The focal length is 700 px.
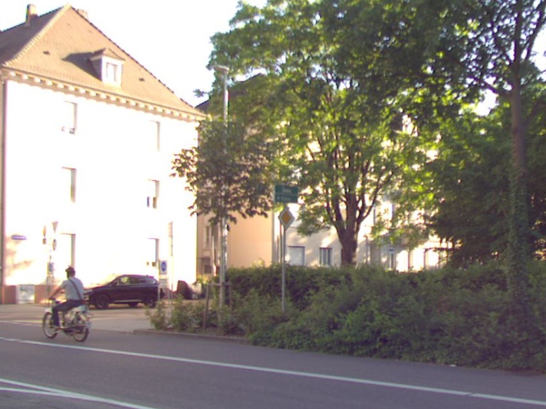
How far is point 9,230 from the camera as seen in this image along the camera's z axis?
35072 mm

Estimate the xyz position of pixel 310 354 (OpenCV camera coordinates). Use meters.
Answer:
(0.78, 2.95, 13.94)

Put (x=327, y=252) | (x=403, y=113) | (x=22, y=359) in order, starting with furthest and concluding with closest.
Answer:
(x=327, y=252), (x=403, y=113), (x=22, y=359)

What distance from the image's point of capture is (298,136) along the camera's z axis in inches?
1063

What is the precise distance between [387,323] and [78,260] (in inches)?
1078

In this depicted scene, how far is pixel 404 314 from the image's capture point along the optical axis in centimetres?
1273

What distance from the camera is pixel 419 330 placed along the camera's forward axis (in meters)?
13.0

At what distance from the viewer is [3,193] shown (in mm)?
35223

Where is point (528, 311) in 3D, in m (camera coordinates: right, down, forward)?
(4.57, 1.85, 12.10)

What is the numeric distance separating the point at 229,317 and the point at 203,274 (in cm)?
3548

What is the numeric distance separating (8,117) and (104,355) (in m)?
25.2

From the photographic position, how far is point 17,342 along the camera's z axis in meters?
16.2

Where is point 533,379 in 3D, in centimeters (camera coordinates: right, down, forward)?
(401, 261, 1032)

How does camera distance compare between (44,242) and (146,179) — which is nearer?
(44,242)

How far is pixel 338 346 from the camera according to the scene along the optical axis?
13.7 meters

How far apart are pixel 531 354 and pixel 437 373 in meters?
1.71

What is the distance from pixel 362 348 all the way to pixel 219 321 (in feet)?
20.6

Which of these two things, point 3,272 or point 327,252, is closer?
point 3,272

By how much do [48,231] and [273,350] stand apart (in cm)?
2494

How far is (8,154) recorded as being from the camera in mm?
35381

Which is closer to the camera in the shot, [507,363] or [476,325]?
[507,363]

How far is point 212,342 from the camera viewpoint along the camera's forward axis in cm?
1626

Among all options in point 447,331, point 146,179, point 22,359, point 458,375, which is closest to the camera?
point 458,375
